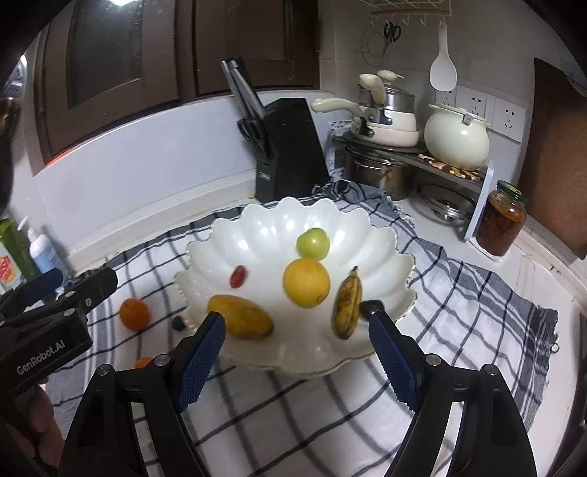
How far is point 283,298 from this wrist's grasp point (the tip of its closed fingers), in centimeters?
16.5

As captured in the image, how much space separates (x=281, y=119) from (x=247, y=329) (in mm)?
358

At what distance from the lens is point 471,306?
0.259 meters

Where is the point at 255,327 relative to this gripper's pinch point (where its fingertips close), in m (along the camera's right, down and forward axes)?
(-0.044, 0.042, 0.094)

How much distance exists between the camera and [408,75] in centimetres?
43.2

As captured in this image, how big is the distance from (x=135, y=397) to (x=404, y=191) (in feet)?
1.952

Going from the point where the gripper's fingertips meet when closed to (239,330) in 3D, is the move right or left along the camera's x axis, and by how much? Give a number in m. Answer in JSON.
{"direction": "left", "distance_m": 0.061}

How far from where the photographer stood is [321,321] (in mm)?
262

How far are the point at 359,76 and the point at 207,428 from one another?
0.520 m

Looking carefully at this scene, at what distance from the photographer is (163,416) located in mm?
44

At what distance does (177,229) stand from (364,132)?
1.519 feet

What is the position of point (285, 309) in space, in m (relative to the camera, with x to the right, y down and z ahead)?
(-0.014, 0.072, 0.278)

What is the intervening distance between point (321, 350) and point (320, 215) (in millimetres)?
215

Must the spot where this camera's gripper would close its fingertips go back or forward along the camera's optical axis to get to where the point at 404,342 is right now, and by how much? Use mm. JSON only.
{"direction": "back", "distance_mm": 48}

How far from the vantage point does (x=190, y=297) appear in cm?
23.1

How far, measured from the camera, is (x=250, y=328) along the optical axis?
22.2 centimetres

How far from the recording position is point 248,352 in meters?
0.210

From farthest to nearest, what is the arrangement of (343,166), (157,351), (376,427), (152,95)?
(343,166), (152,95), (157,351), (376,427)

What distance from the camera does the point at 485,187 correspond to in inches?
11.42

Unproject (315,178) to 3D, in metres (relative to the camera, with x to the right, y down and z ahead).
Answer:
(0.041, -0.167, 0.492)

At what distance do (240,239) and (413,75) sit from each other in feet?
2.068

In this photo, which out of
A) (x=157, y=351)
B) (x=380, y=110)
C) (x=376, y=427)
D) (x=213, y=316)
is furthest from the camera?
(x=380, y=110)

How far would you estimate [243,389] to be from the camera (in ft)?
0.665

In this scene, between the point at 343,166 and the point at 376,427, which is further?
the point at 343,166

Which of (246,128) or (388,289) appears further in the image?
(246,128)

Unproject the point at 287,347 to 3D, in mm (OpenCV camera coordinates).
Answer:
(-10, 105, 235)

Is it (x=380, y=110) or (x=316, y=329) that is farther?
(x=380, y=110)
